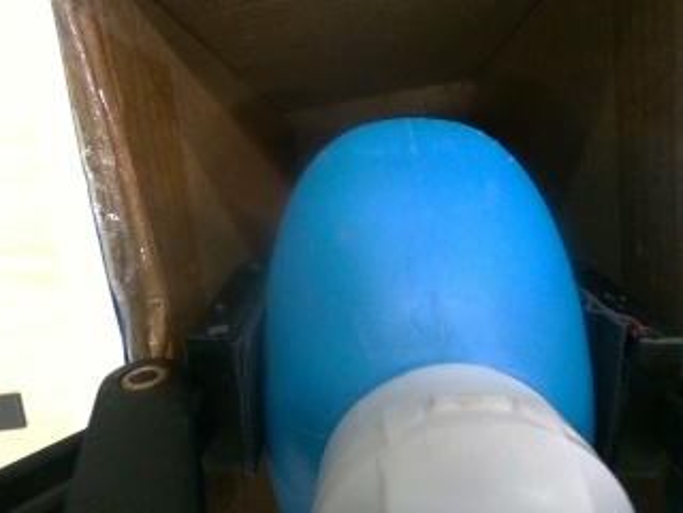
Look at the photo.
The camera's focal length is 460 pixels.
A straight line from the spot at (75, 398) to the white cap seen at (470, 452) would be 29.2 centimetres long.
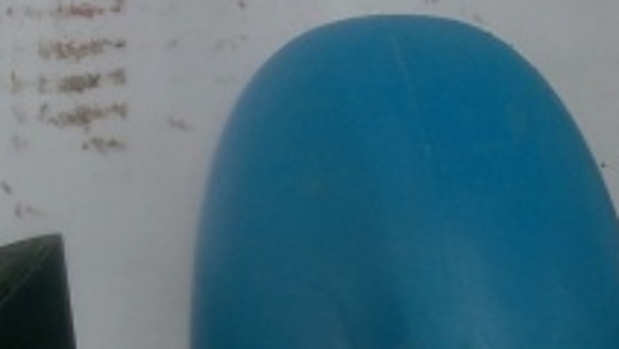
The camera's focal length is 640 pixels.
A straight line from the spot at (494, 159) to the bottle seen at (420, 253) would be 1.3 centimetres long.
